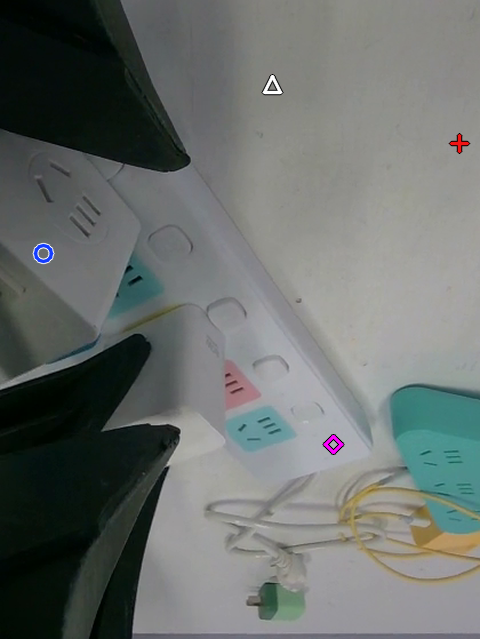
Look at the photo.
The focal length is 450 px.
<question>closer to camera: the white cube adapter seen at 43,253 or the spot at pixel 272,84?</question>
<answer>The white cube adapter seen at 43,253.</answer>
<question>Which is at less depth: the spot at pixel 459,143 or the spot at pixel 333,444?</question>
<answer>The spot at pixel 459,143.</answer>
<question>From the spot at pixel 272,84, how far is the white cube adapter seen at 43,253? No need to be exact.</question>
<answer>11 cm.</answer>
